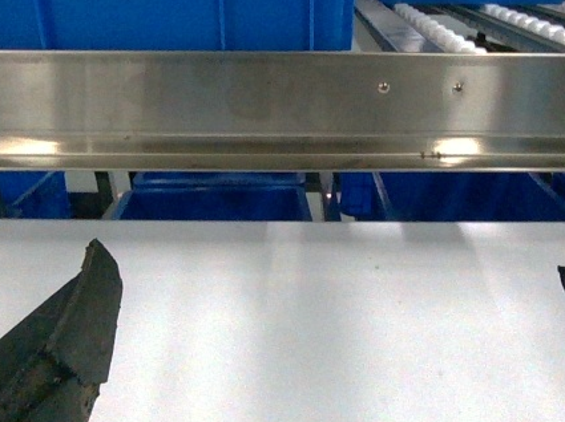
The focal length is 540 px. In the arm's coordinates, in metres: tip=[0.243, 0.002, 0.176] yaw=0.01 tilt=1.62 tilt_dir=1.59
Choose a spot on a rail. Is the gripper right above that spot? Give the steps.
Rail: pixel (289, 108)
Where the gripper would land: below the image
Offset right in the image ≈ -0.019 m
Offset up in the image ≈ 0.305 m
Image right, in the arm's axes = (cos(yaw), sin(yaw)) = (cos(0.01), sin(0.01)) = (1.000, 0.010)
Image up, in the arm's axes = (-sin(yaw), cos(yaw)) = (-0.010, 1.000)
Move = offset right * image right + offset up * image up = -0.019 * (1.000, 0.010) + 0.305 * (-0.010, 1.000) = (-0.022, 0.305) m
Target = tip + move = (0.243, 0.002) + (-0.022, 0.305) = (0.221, 0.307) m
Distance to move = sqrt((-0.022)^2 + 0.305^2) = 0.306 m
Lined up (within 0.02 m)? 0.306 >= 0.02, so no
